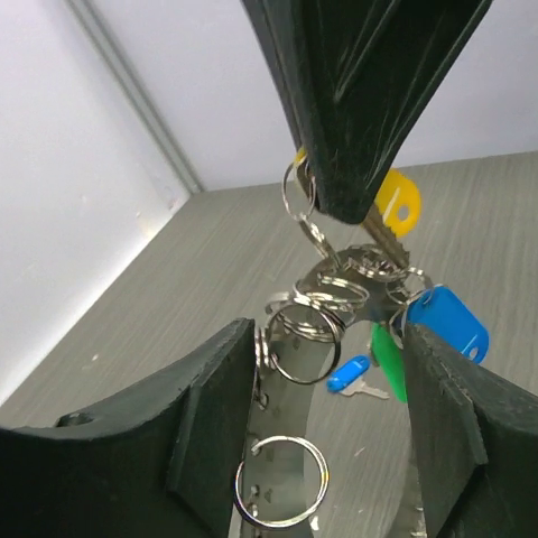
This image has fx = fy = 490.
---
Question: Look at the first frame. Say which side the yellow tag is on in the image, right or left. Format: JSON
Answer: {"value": "right"}

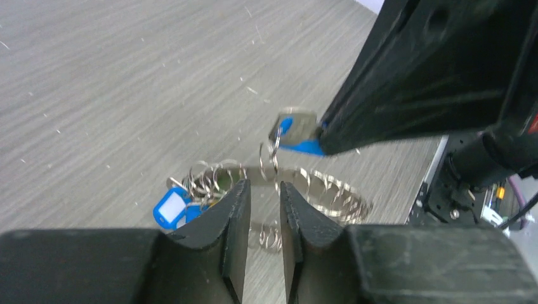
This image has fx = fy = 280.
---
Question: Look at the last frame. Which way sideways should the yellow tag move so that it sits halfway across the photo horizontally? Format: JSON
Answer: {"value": "left"}

